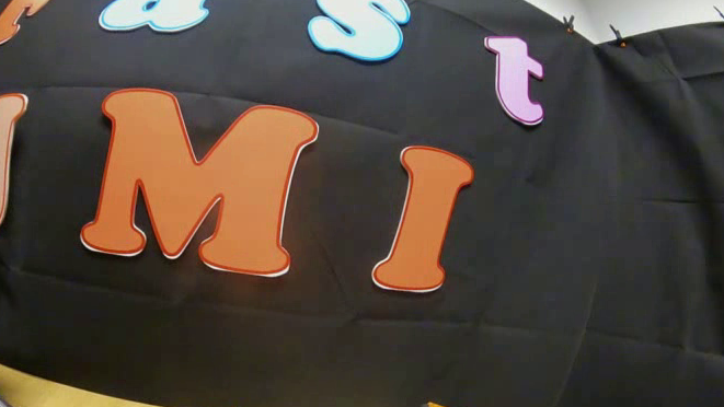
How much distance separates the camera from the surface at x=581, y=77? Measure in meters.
roughly 0.800 meters
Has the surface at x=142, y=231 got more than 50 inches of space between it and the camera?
nope
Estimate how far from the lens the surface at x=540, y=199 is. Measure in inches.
roughly 28.8 inches
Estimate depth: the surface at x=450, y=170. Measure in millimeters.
roughly 654 millimeters
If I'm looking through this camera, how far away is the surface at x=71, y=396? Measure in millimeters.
roughly 407 millimeters
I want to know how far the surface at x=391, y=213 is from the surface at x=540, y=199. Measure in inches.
roughly 14.9 inches
